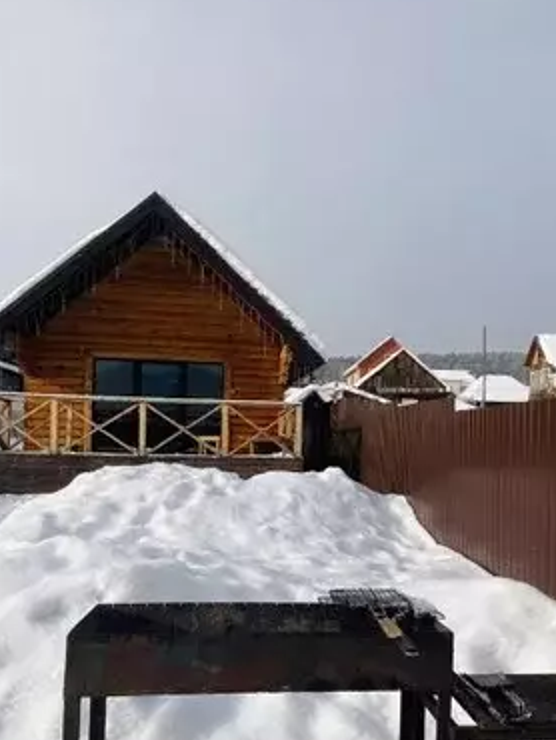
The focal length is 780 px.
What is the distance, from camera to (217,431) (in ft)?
50.3

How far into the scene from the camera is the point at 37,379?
49.4 ft

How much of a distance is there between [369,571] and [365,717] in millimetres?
3639

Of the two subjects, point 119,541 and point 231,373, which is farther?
point 231,373

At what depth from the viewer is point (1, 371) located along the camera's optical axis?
3549 cm

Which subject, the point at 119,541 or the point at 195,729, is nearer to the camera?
the point at 195,729

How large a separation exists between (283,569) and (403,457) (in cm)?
476

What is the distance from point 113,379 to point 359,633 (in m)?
13.6

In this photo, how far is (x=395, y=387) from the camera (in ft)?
144

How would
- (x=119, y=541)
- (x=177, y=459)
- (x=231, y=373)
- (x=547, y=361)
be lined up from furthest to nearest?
(x=547, y=361)
(x=231, y=373)
(x=177, y=459)
(x=119, y=541)

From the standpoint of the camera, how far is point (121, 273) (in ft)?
50.1

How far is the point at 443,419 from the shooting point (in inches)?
378

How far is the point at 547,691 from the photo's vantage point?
8.29 feet

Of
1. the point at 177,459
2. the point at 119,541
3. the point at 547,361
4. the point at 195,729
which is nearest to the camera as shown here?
the point at 195,729

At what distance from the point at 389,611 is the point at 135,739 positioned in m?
1.77

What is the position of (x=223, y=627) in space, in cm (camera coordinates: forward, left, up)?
(226, 16, -76)

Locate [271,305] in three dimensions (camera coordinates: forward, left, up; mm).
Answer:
(14333, 115, 1123)

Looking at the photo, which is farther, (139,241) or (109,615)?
(139,241)

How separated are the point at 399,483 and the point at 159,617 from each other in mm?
9492

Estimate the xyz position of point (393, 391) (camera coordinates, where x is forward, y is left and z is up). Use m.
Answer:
(42.75, -6.30, -1.25)

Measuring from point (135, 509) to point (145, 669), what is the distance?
721 centimetres

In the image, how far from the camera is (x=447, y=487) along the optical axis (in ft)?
30.2

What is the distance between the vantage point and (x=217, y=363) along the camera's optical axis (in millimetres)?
15490
